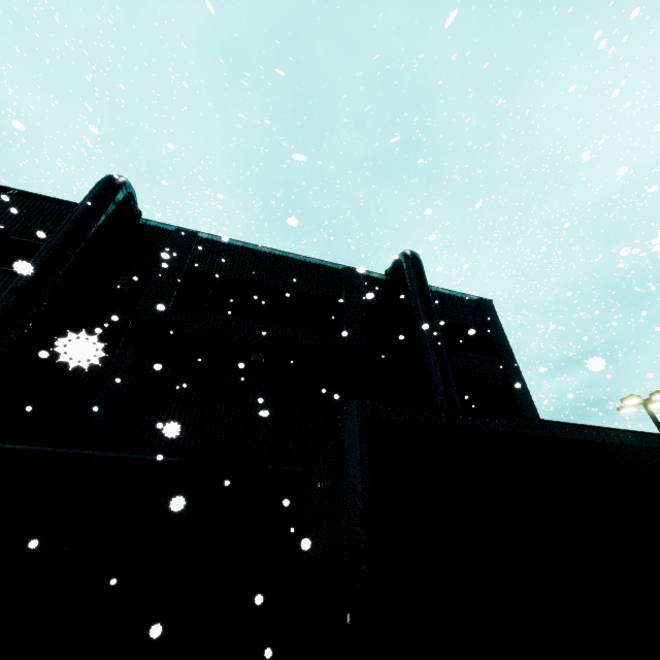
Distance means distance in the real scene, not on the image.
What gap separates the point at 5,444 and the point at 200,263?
28.6 ft

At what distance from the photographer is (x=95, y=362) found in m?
1.29

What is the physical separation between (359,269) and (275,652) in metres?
9.27

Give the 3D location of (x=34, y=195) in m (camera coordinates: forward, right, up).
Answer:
(13.69, -12.25, 5.58)

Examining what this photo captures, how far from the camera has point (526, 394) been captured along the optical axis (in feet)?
49.6

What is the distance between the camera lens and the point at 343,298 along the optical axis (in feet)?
50.7

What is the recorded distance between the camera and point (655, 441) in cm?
469

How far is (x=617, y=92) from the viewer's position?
24.6 ft

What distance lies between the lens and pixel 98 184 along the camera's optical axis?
12.8 meters

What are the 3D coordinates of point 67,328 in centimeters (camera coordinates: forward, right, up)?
(1096, -872, 5)

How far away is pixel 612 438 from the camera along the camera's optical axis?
4512 millimetres

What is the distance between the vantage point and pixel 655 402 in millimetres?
17531

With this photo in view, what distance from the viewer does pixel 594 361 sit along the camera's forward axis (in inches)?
108

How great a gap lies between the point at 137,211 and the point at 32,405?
9.61m

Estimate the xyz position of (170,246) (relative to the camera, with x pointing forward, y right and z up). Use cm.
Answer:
(1414, -683, 356)

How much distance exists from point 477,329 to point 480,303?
1915mm

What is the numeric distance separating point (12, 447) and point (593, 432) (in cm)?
1247
